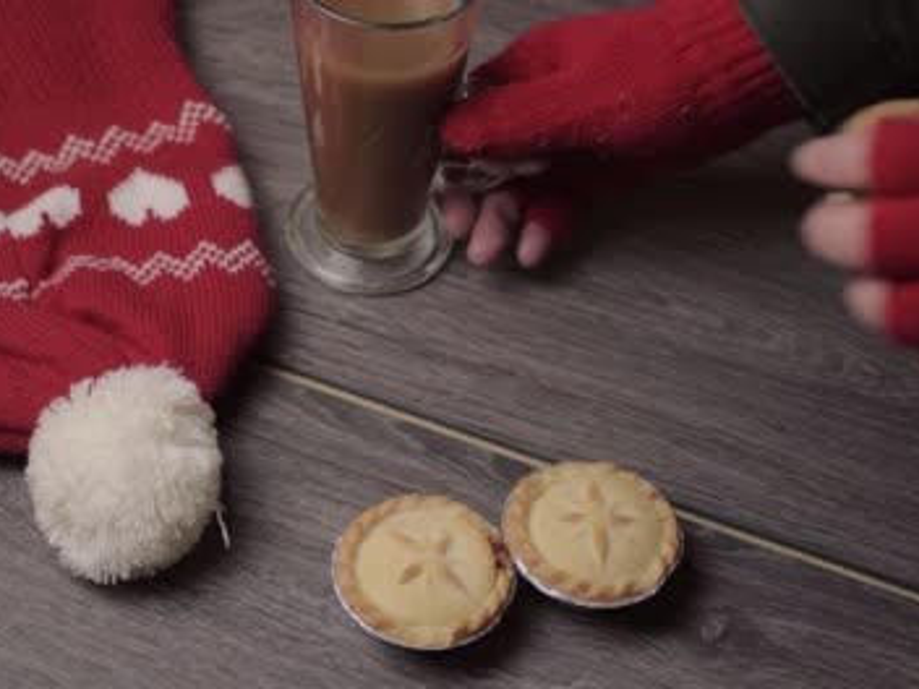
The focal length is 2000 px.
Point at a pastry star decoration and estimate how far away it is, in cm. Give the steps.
Location: (596, 520)
Edge pixels: (586, 486), (604, 567)
Apparent span = sqrt((604 - 586)^2 + (567 - 486)^2) = 83 px
Real span ≈ 3.1 cm
Distance from the camera = focal length * real span / apparent span = 2000 * 3.1 / 83 = 74.7 cm
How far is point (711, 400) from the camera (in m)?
0.806
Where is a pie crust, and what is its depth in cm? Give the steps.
Location: (424, 572)
Edge pixels: (335, 557), (513, 588)
Apparent span = sqrt((513 - 335)^2 + (588 - 557)^2) = 181 px
Real span ≈ 6.6 cm
Distance from the camera = focal length * real span / apparent span = 2000 * 6.6 / 181 = 72.9 cm
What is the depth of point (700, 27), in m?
0.801
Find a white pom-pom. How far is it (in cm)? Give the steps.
Location: (124, 473)
Edge pixels: (90, 578), (160, 369)
Apparent span = sqrt((160 - 90)^2 + (578 - 369)^2) = 220 px
Real span ≈ 8.1 cm
Distance from the camera = focal length * real span / apparent span = 2000 * 8.1 / 220 = 73.6 cm
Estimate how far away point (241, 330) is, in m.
0.796
